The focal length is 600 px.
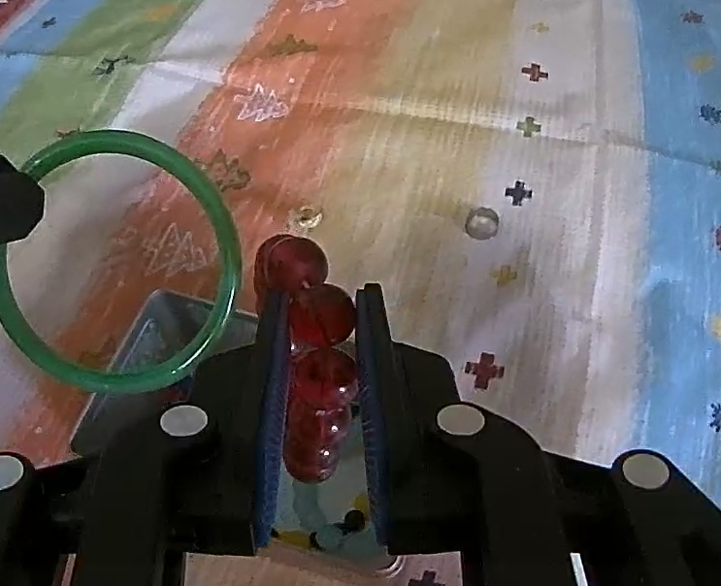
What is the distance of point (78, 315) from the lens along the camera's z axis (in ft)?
1.07

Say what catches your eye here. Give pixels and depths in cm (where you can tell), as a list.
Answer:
- red bead bracelet [317, 309]
- small silver ring [481, 222]
- grey box [156, 325]: 27.2 cm
- bangle [225, 239]

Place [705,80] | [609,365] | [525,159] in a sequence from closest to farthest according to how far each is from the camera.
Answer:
[609,365] < [525,159] < [705,80]

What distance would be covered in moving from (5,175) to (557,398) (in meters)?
0.26

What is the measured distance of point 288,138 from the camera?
39.4cm

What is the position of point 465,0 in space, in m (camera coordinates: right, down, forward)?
(0.092, -0.243, 0.456)

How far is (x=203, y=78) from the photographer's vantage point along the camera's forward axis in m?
0.43

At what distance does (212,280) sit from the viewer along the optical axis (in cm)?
34.1

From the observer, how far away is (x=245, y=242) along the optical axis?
0.36 meters

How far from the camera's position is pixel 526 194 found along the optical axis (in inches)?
13.89

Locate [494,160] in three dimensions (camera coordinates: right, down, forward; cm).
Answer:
(8.6, -8.2, 36.8)

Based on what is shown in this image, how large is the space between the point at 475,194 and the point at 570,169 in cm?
6.5

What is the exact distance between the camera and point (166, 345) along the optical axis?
0.28 metres

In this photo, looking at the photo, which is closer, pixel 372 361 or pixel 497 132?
pixel 372 361

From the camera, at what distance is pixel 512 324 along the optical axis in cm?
31.5

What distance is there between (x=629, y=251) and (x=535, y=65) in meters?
0.17

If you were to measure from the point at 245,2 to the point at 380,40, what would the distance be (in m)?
0.14

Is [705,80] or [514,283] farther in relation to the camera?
[705,80]
